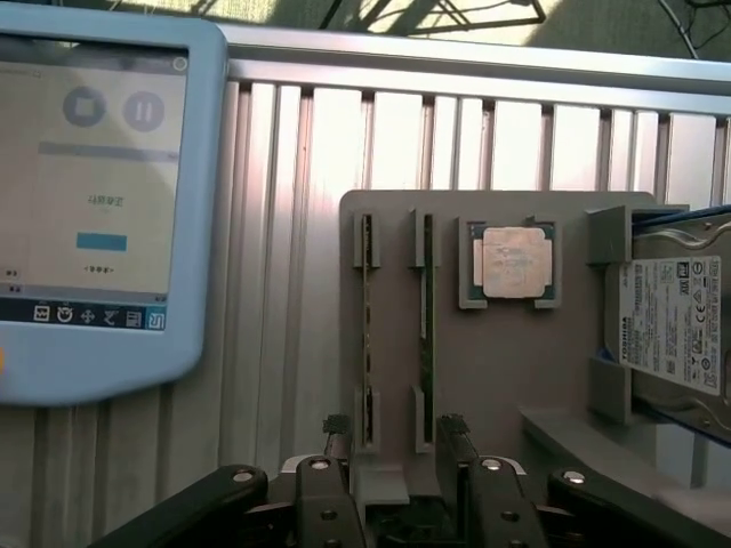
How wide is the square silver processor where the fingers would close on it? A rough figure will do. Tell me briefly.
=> Something like 2 in.
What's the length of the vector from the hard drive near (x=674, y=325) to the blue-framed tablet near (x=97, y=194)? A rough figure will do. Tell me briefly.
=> Best guess: 12 in.
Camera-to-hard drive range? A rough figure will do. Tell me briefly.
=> Looks like 9 in.
